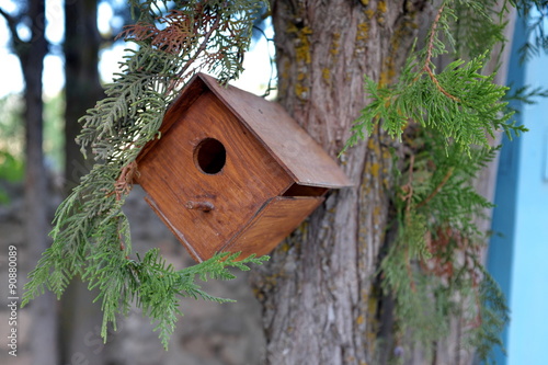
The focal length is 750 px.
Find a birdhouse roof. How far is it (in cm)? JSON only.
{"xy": [267, 133], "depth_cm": 74.6}
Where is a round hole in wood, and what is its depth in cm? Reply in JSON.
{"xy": [209, 156], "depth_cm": 84.1}
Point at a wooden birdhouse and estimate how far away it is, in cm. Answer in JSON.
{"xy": [233, 170], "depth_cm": 75.5}
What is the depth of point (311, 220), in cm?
87.1
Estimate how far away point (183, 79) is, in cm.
74.9
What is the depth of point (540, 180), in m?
1.082
